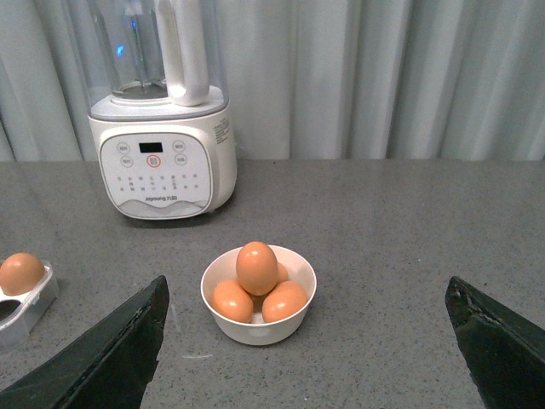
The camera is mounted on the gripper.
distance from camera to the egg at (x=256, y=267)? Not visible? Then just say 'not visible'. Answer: about 13.0 inches
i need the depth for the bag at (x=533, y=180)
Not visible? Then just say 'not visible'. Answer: not visible
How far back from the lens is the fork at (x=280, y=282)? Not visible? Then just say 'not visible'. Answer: not visible
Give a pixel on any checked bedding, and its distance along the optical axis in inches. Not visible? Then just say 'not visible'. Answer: not visible
